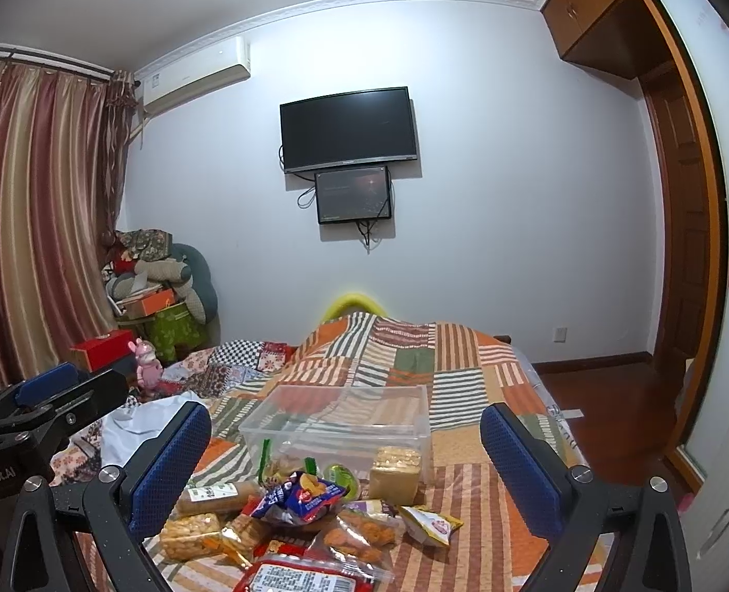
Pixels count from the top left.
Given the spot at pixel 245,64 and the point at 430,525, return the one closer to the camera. The point at 430,525.
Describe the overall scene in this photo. A bedroom with pale walls has a bed covered by a striped, patchwork-style spread, with a clear plastic bin and a pile of packaged snacks on it. Two dark screens are mounted on the wall beyond, with an air conditioner up near the ceiling and striped curtains to the left. Black gripper jaws with blue pads reach in from both sides.
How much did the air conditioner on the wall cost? Can't tell from the photo.
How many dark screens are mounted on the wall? There are two dark screens on the wall.
